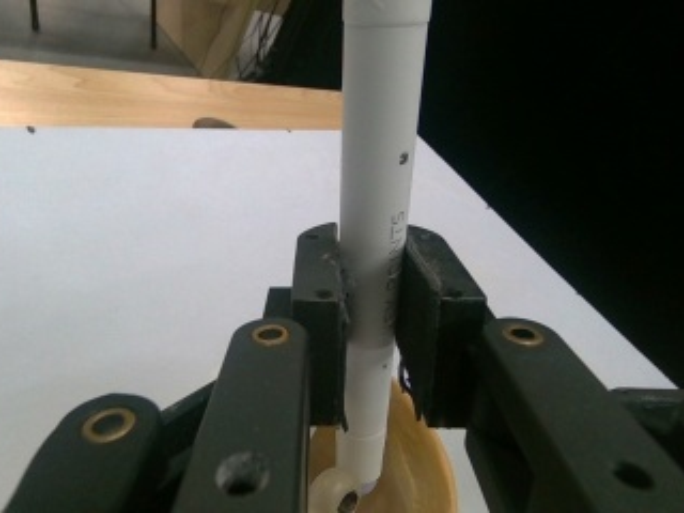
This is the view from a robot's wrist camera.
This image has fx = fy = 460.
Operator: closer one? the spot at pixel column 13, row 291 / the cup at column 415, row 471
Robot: The cup at column 415, row 471.
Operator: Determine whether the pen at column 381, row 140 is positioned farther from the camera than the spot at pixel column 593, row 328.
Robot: Nope.
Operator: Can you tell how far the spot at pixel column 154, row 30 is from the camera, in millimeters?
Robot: 1851mm.
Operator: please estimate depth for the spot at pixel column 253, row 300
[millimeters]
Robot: 248mm.
